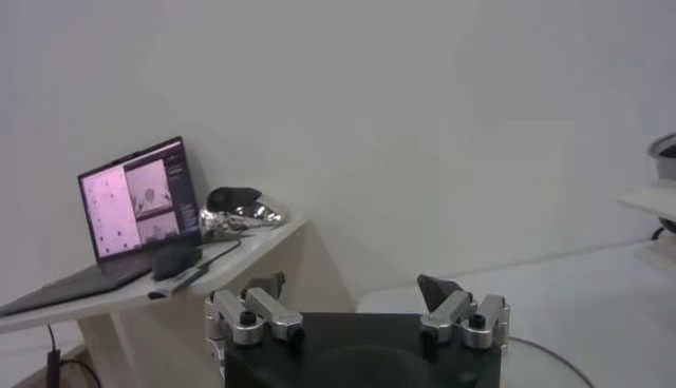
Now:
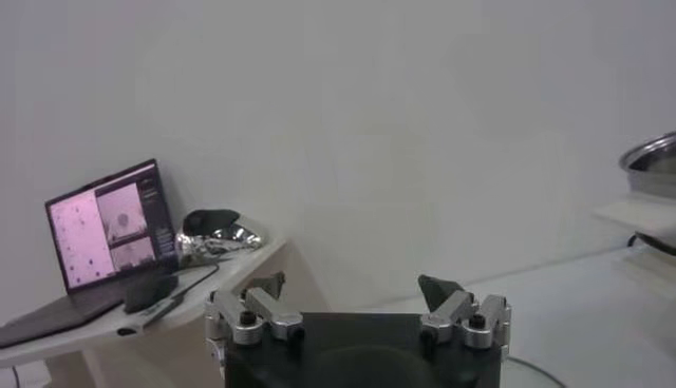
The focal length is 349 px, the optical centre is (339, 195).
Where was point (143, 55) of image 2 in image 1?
[171, 33]
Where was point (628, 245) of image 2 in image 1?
[652, 238]
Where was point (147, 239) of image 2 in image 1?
[172, 214]
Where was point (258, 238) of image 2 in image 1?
[278, 217]
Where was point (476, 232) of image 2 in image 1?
[495, 219]
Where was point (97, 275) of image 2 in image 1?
[125, 246]
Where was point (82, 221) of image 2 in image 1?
[112, 195]
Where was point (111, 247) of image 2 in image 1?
[138, 220]
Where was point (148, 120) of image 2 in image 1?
[175, 98]
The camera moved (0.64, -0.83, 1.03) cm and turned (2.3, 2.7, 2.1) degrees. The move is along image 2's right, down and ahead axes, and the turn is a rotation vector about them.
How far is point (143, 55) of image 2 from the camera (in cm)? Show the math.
Match in image 1: (171, 33)
Lens distortion: small
With the camera's turn undone = (171, 33) rotated by (-2.3, -2.7, -2.1) degrees = (148, 53)
Parallax in x = 148 - 143 = 5 px, too small to triangulate
Estimated depth ~ 77.8 cm
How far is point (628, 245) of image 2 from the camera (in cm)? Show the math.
Match in image 1: (652, 238)
Lens distortion: small
With the camera's turn undone = (652, 238) rotated by (-2.3, -2.7, -2.1) degrees = (626, 239)
Parallax in y = 239 - 245 = -6 px, too small to triangulate
Estimated depth ~ 61.0 cm
